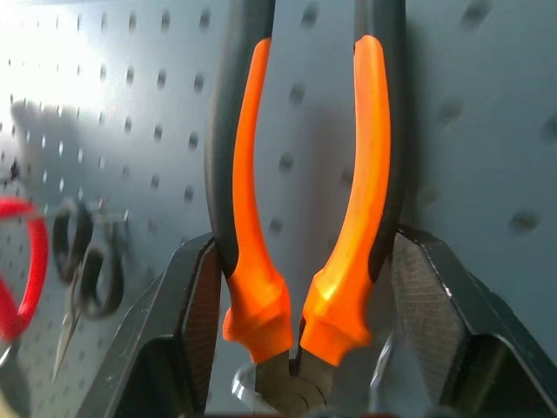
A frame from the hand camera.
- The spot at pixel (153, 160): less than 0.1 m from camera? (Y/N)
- N
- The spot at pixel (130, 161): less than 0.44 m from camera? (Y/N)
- Y
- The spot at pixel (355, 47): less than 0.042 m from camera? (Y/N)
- N
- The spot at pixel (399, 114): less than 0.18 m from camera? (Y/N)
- Y
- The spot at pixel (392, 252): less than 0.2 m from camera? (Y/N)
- Y
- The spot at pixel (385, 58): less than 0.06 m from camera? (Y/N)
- N
